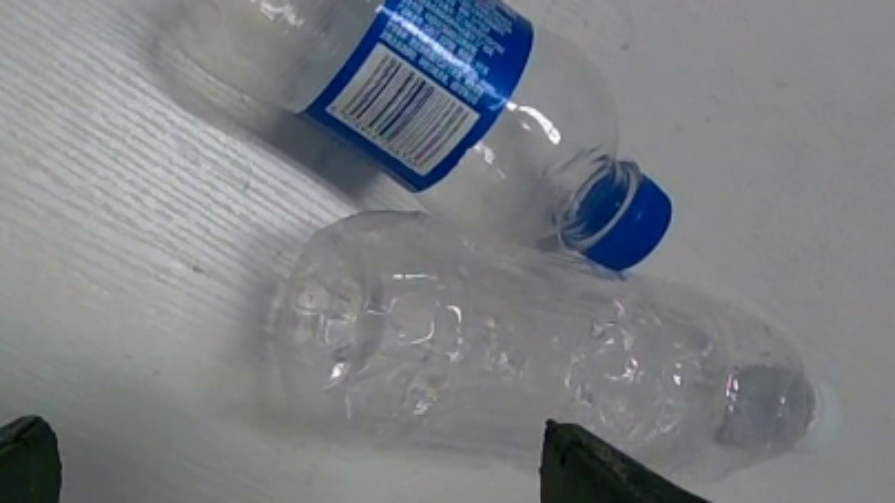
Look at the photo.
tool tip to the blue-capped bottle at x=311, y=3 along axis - 12.1 cm.
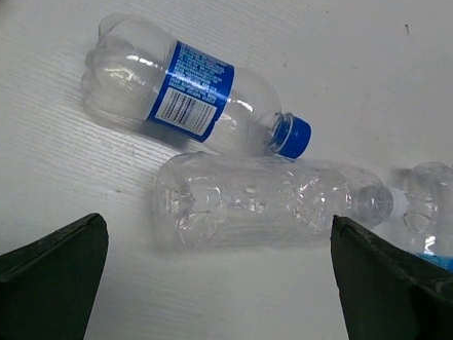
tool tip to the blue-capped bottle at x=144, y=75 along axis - 11.9 cm.
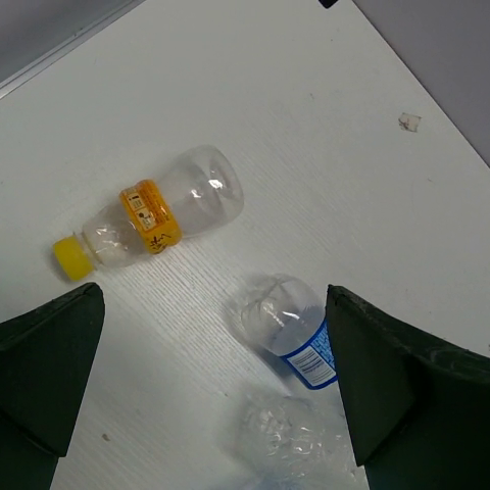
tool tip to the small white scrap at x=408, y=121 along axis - 31.2 cm.
